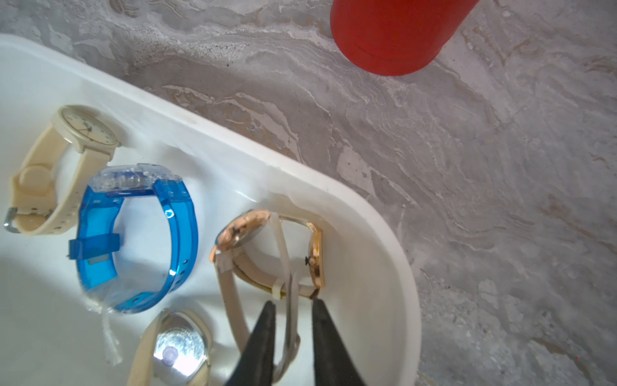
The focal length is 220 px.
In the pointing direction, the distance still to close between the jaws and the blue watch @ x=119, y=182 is 4.0 cm.
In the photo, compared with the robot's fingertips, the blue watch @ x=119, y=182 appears higher.
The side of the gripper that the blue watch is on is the left.
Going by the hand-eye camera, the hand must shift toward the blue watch up.
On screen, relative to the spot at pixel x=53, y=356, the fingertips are higher.
